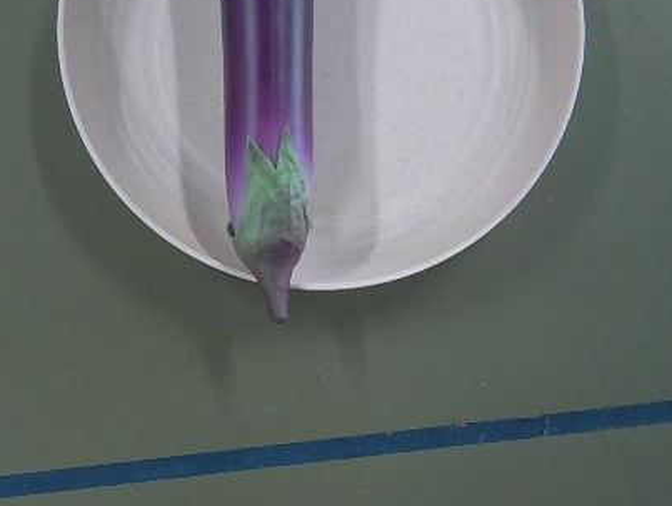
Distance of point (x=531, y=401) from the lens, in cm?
36.5
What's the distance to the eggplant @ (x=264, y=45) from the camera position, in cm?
32.9
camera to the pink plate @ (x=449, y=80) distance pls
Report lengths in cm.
37.2
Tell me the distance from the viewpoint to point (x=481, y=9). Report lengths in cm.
37.6
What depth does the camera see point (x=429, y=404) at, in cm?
36.1
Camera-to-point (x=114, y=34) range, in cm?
35.3
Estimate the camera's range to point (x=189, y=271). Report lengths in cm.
35.6
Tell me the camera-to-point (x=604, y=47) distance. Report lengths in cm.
38.4
